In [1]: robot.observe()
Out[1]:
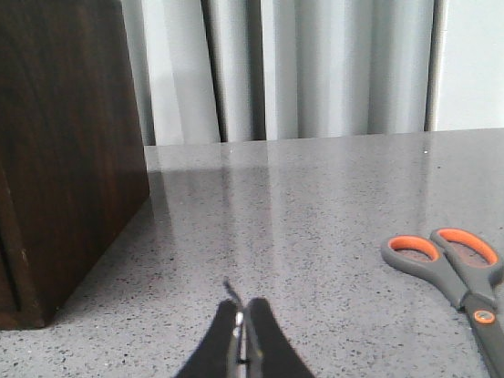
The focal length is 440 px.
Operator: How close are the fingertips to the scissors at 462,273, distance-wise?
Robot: about 23.0 cm
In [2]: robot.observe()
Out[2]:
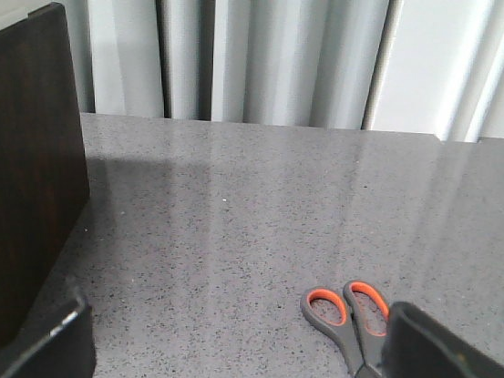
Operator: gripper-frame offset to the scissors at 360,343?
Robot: 9.3 cm to the right / 15.6 cm down / 19.8 cm forward
